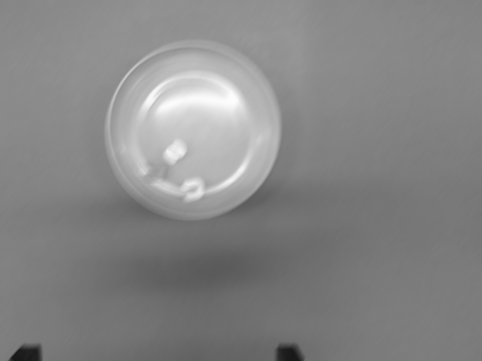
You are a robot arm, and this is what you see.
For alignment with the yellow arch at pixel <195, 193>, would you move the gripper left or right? right
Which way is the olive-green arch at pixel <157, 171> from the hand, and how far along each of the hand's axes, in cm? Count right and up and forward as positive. (-2.3, +7.4, +32.3)
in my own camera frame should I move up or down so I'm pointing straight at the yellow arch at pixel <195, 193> up
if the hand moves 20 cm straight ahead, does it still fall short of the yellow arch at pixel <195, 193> yes
